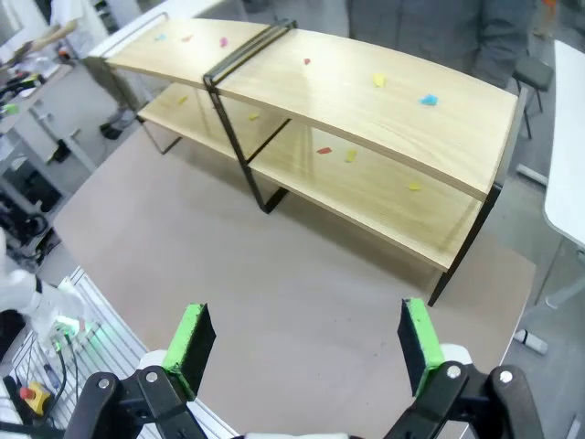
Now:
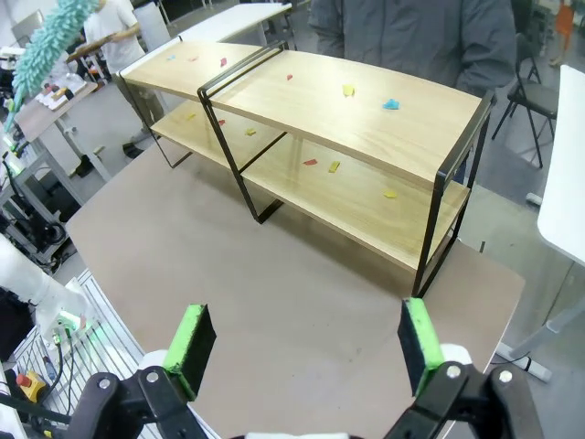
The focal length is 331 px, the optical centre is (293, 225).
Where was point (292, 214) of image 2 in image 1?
[301, 203]
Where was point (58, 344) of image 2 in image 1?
[58, 351]
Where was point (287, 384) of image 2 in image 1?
[312, 384]
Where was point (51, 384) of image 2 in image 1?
[56, 393]
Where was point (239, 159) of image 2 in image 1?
[245, 148]
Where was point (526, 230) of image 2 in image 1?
[517, 201]
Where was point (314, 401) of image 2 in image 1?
[342, 398]
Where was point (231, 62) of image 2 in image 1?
[235, 43]
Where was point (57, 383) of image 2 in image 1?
[62, 392]
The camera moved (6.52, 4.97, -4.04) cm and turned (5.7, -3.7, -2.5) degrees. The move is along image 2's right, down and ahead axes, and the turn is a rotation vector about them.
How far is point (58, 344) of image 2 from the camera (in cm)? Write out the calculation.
Same point in image 1: (58, 351)
Lens distortion: too large to triangulate
Depth ≈ 75.9 cm
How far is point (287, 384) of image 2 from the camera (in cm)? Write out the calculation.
Same point in image 1: (312, 384)
Lens distortion: too large to triangulate
Depth ≈ 54.7 cm
